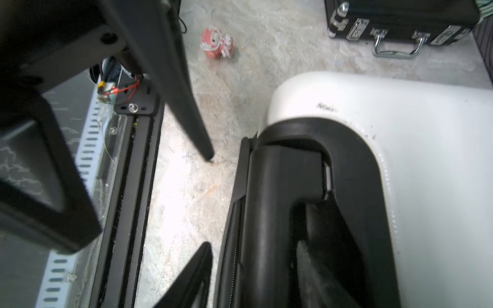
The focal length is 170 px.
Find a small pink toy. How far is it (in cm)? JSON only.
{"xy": [216, 44], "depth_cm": 33.3}
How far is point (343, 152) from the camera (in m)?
0.098
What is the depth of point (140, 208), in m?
0.277
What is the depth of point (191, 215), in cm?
27.9
